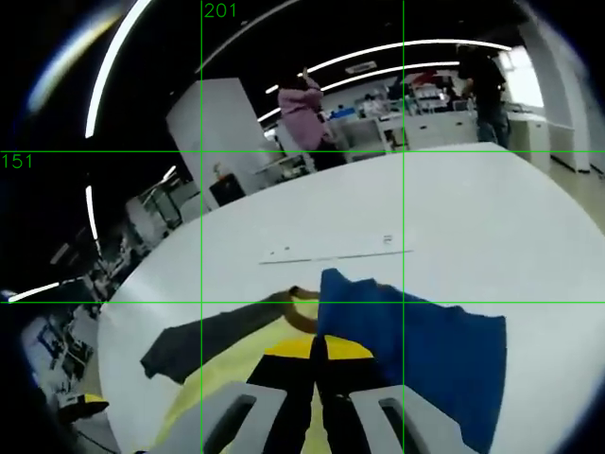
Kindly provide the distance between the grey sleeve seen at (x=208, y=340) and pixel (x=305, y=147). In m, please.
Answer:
1.55
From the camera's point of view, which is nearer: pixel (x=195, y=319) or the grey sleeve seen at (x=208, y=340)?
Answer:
grey sleeve seen at (x=208, y=340)
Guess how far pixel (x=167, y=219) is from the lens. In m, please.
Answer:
4.11
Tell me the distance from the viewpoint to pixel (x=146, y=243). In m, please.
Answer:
3.68
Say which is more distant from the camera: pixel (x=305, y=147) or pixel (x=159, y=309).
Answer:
pixel (x=305, y=147)
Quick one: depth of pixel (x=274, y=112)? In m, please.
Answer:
4.56
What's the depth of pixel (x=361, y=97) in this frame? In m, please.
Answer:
4.59
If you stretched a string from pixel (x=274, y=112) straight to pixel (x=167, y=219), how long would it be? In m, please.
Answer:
4.03
